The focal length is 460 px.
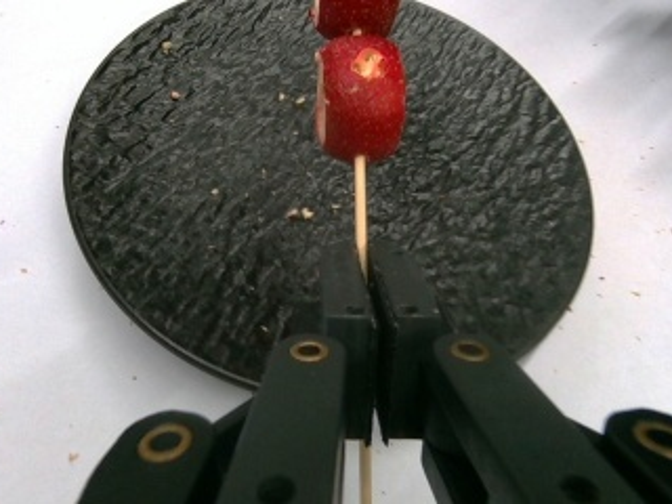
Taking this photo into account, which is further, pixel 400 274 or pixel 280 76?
pixel 280 76

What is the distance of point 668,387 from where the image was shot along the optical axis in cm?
18.0

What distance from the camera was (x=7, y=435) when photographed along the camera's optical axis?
135 mm

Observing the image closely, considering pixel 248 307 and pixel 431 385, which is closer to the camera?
pixel 431 385

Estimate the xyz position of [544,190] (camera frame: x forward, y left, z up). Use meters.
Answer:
(0.194, -0.087, 0.026)

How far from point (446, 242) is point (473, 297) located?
0.084 ft

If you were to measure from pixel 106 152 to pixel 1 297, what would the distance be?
0.207ft

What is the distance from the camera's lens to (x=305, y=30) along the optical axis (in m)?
0.221

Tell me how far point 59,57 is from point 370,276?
0.664 feet

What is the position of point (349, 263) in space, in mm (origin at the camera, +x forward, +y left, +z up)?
(98, -3, -2)

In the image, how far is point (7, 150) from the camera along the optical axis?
18.1 cm

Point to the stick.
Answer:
[362,206]

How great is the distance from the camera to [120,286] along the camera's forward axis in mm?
139

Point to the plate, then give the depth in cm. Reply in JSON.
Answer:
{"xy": [183, 211], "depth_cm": 16.6}

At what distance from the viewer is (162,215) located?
0.163m

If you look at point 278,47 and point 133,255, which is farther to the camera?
point 278,47

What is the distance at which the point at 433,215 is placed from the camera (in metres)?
0.188

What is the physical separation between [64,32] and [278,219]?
15.3cm

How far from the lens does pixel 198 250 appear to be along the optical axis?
15.9 cm
